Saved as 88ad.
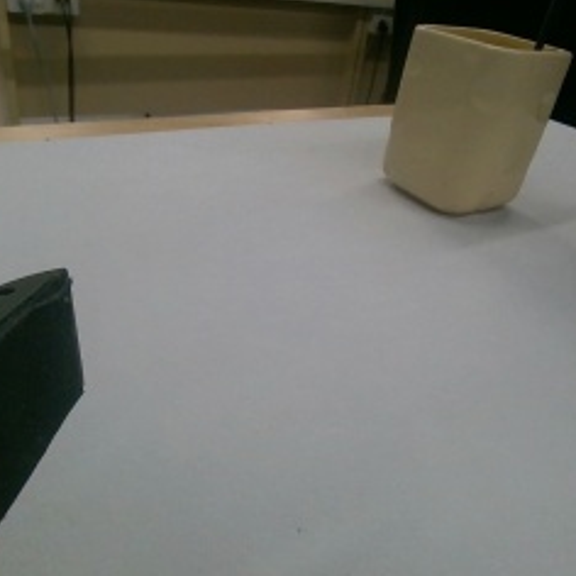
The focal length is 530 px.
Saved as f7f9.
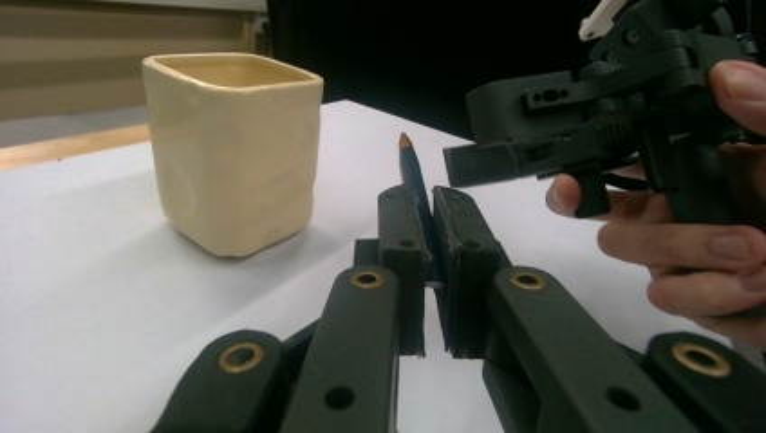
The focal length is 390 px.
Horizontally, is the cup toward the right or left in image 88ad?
Right.
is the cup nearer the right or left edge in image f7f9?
Left.
